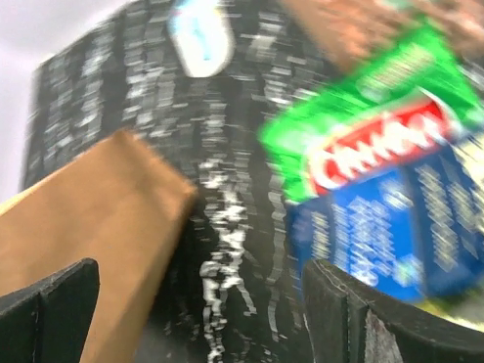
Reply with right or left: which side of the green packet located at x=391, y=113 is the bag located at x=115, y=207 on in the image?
left
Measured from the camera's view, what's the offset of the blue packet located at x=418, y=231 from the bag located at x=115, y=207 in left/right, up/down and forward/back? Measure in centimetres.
25.2 right / 2.1 down / 10.5 back
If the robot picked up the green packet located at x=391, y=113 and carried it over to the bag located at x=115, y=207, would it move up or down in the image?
down
